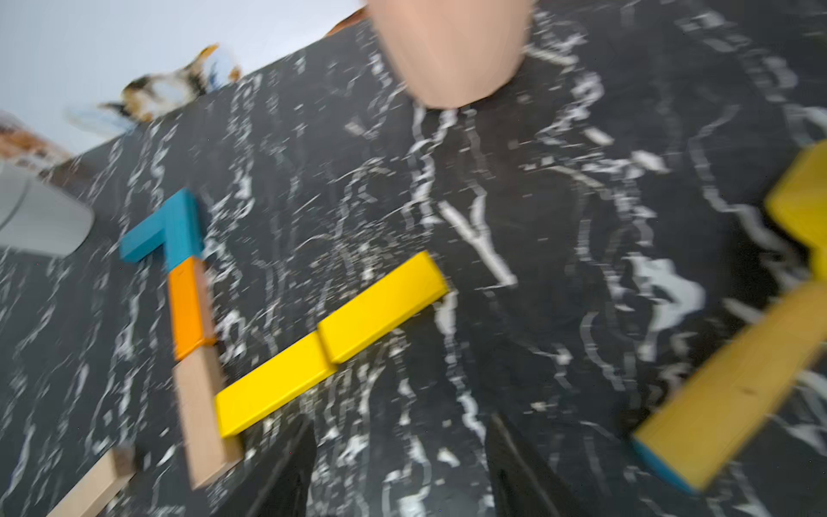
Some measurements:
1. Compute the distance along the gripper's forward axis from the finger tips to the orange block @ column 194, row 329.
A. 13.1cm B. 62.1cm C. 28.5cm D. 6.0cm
A. 13.1cm
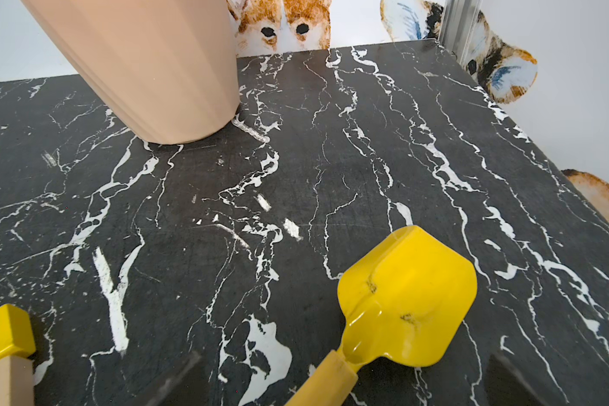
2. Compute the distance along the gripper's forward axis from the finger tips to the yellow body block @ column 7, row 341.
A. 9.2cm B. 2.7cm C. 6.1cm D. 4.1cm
D. 4.1cm
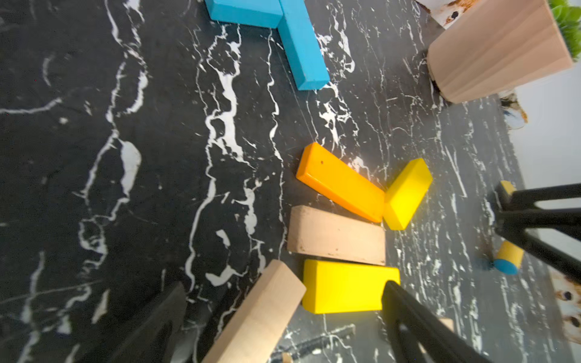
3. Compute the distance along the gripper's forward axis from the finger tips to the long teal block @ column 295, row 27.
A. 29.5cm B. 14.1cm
B. 14.1cm
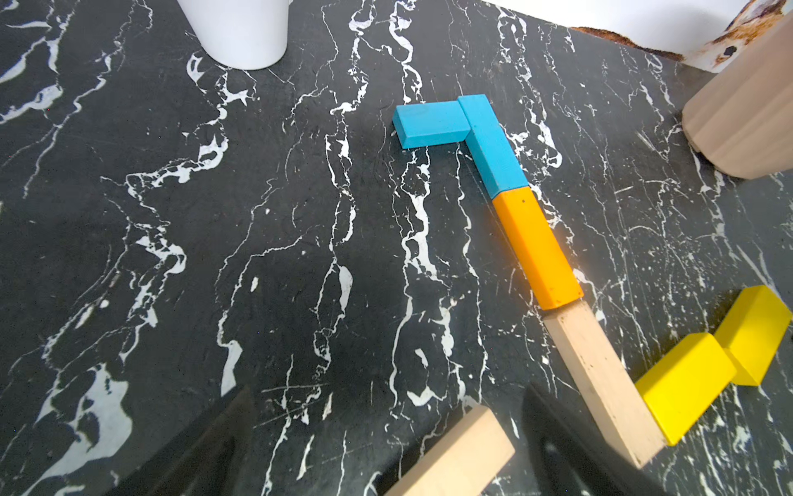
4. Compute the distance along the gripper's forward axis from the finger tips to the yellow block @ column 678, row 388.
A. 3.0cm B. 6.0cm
B. 6.0cm
